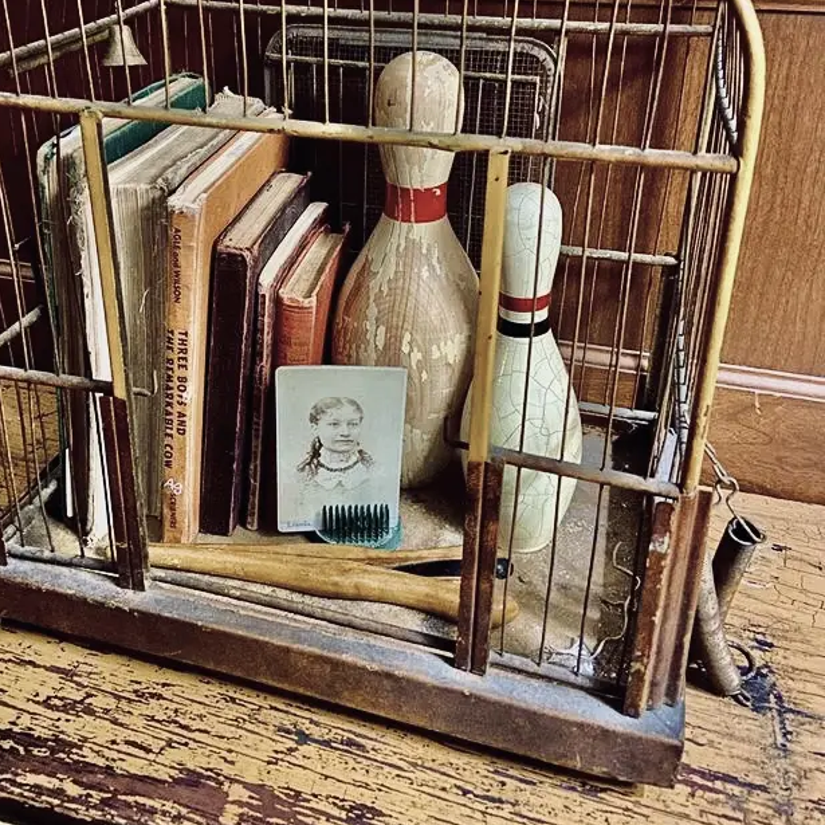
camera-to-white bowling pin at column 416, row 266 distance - 0.782 m
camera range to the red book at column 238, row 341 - 0.761 m
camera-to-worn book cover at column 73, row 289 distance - 0.756 m
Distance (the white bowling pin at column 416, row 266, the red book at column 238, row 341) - 0.106 m
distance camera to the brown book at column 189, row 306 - 0.742 m
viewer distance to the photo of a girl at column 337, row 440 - 0.771 m
